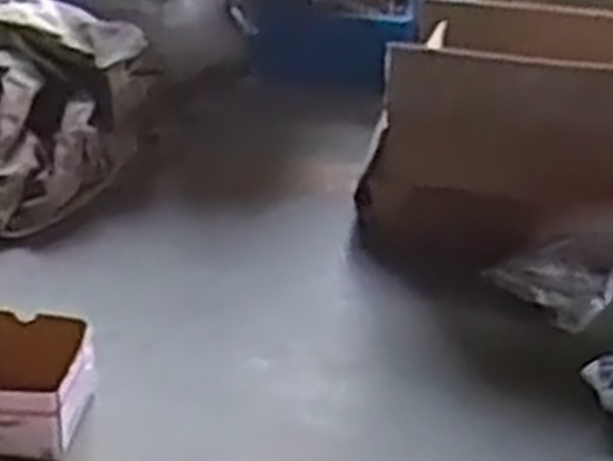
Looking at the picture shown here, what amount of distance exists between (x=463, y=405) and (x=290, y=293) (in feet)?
0.903

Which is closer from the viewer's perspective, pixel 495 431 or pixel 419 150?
pixel 495 431

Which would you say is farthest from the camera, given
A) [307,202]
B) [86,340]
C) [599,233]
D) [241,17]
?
[241,17]

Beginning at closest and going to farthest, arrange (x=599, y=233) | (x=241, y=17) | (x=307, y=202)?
(x=599, y=233), (x=307, y=202), (x=241, y=17)

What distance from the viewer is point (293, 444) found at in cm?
127.2

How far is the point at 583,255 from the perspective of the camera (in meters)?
1.548

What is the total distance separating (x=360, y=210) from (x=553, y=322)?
327 millimetres

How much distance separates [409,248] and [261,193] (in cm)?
23.6

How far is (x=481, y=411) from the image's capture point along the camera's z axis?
1360mm

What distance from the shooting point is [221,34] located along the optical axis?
81.30 inches

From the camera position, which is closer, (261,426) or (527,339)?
(261,426)

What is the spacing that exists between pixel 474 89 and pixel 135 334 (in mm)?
507

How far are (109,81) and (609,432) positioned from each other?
34.44 inches

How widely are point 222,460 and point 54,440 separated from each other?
0.565 feet

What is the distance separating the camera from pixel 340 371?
1.388m

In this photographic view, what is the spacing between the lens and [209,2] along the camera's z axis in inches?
79.95

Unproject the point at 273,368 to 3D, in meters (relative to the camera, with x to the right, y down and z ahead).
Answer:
(-0.038, 0.157, 1.385)

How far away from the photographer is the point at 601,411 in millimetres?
1319

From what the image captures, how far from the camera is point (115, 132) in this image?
71.95 inches

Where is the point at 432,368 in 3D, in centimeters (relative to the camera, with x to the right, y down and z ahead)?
(15.0, 16.4, 144.1)

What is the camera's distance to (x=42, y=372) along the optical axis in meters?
1.195

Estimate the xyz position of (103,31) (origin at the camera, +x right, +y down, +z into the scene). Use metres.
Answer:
(-0.298, -0.291, 1.801)

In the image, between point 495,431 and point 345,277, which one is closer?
point 495,431
